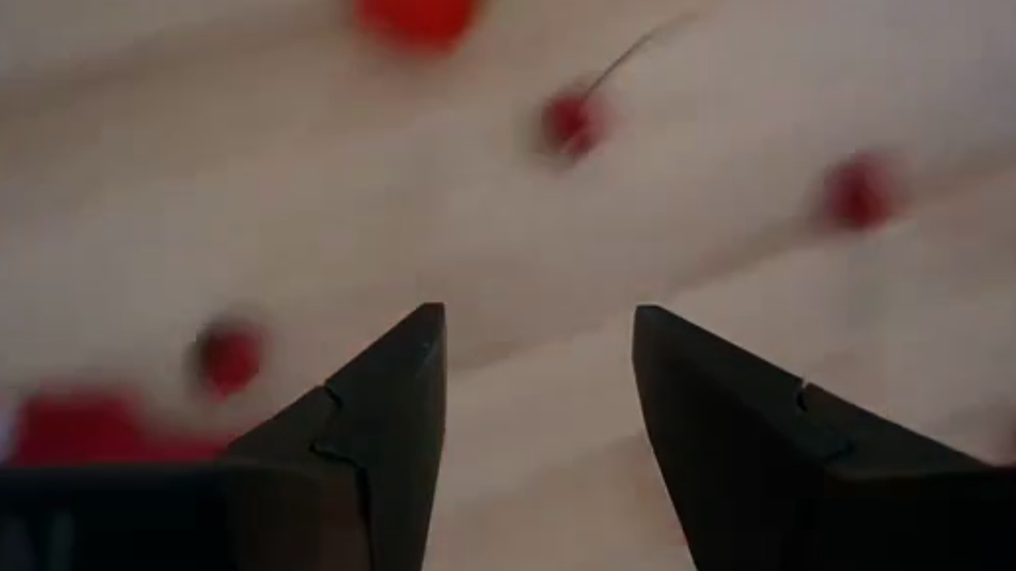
Input: I'm curious how wide the small red berry @ (232, 340) is.
Output: Around 2.1 centimeters.
Input: From this vantage point, how far off is the small red berry @ (232, 340)?
Output: Around 22.0 centimeters.
